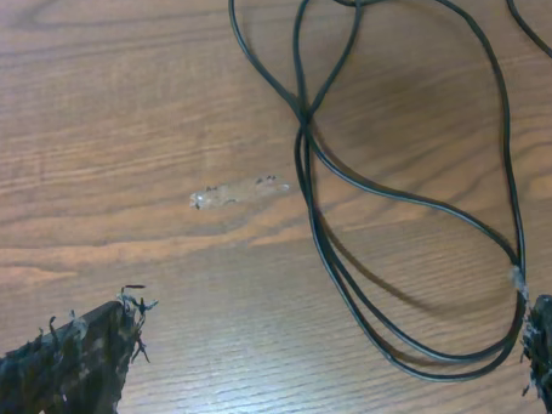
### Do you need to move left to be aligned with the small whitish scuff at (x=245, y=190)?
yes

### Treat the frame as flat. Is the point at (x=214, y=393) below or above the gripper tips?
below

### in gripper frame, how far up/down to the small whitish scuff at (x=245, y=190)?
down: 6.0 centimetres

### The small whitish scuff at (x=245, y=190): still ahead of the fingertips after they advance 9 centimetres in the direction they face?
yes

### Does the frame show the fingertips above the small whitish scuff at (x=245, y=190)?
no

